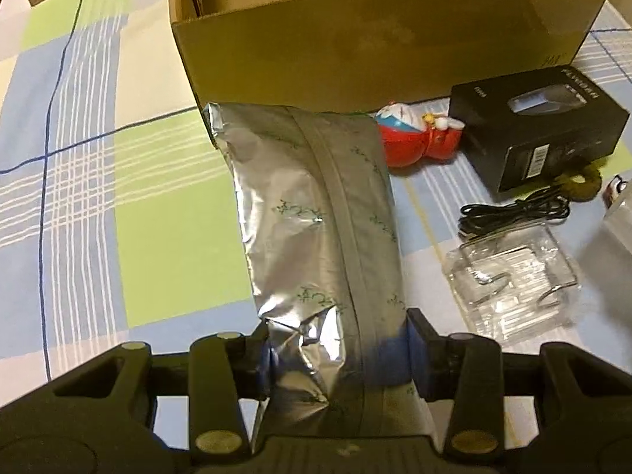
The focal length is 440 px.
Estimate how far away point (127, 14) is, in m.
0.397
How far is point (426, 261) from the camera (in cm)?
29.2
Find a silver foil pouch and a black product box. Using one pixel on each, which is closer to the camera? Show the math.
Silver foil pouch: pixel (308, 174), depth ≈ 14.1 cm
Black product box: pixel (549, 121), depth ≈ 28.1 cm
Depths: 14.1 < 28.1
Answer: silver foil pouch
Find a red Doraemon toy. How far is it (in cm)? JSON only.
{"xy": [409, 135], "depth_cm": 28.8}
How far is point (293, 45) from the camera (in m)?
0.254
